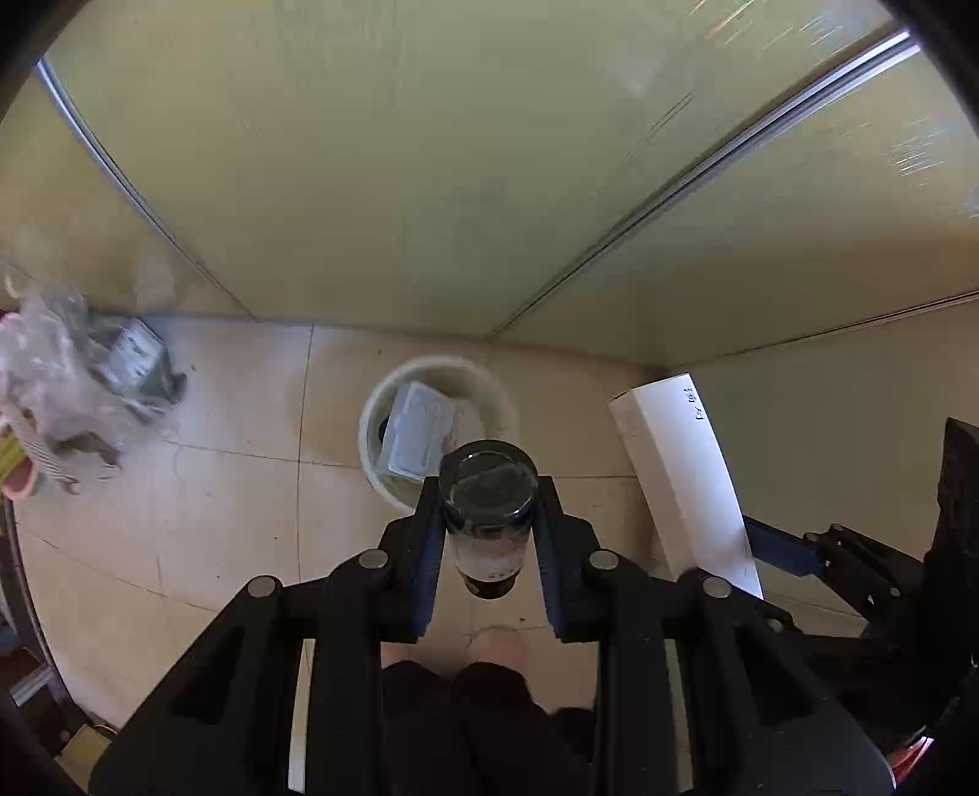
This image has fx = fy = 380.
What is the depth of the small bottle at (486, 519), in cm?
10.7
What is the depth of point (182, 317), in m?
0.436
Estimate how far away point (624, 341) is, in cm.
52.2
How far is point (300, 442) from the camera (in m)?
0.497
